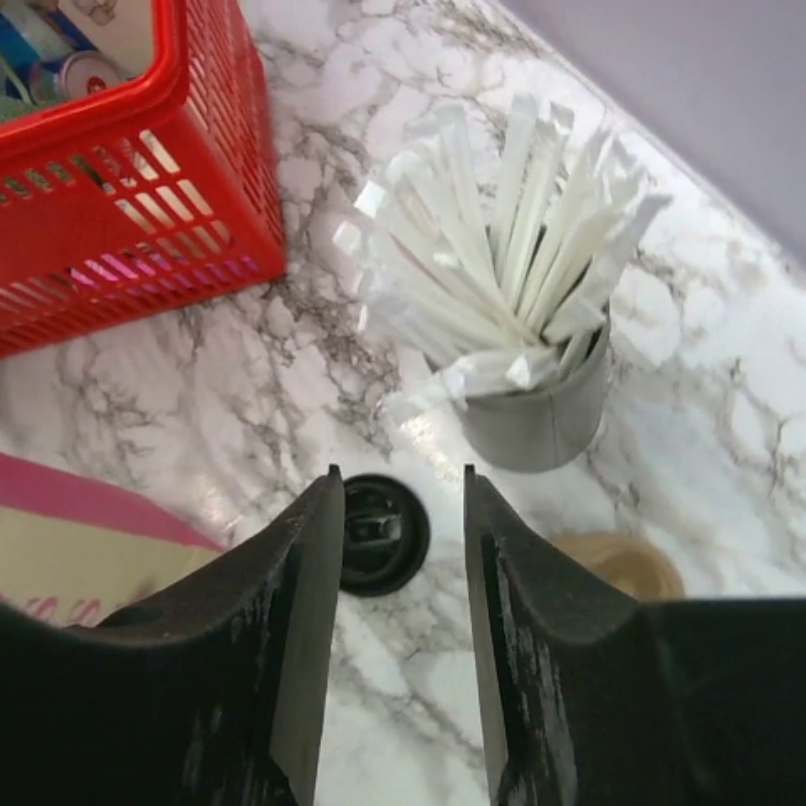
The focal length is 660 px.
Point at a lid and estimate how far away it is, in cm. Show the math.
Position in the image: (380, 533)
Endpoints: (384, 594), (388, 476)
Size in the image = √((388 - 384)² + (594 - 476)²) = 118 px
True size ≈ 8.3 cm
Distance from the camera = focal length · true size / size in the image = 660 · 8.3 / 118 = 46.4 cm
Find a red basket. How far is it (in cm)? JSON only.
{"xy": [89, 204], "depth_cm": 42.7}
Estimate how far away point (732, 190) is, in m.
0.513
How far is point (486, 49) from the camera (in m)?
0.619
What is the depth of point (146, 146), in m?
0.387
